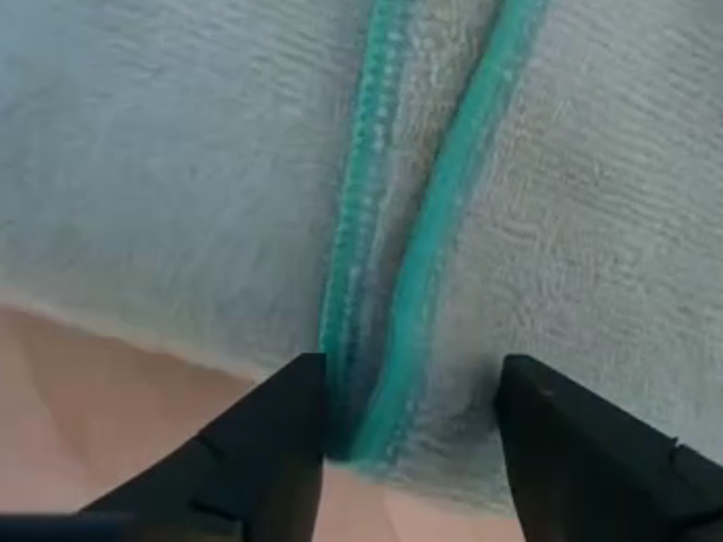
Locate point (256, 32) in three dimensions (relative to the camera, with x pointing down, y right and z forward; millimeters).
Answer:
(-37, -16, 104)

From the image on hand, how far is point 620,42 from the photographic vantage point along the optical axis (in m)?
0.111

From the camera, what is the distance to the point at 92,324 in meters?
0.108

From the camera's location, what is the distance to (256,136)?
10.6cm

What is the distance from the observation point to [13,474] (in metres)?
0.117

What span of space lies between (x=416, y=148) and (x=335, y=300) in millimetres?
28

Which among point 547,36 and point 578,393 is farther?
point 547,36

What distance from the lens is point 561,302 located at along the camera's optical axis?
0.115m

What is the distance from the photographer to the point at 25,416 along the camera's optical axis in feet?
0.379

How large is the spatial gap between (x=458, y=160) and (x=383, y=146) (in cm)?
1.2

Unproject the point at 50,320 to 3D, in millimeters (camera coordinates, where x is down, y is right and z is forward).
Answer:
(8, -52, 113)

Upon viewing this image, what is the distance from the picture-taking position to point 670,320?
11.9cm

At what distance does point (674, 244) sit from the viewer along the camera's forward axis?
0.383ft

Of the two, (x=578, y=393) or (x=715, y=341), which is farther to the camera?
(x=715, y=341)

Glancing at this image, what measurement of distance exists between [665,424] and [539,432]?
48 millimetres

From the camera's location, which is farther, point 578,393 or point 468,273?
point 468,273

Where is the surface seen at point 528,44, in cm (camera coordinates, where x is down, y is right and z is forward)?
(-3.7, 2.7, 10.8)

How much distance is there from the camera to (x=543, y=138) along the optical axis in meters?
0.111

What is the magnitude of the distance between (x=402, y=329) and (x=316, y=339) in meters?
0.014

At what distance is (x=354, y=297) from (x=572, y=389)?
0.123 ft

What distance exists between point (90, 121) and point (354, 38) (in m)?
0.043
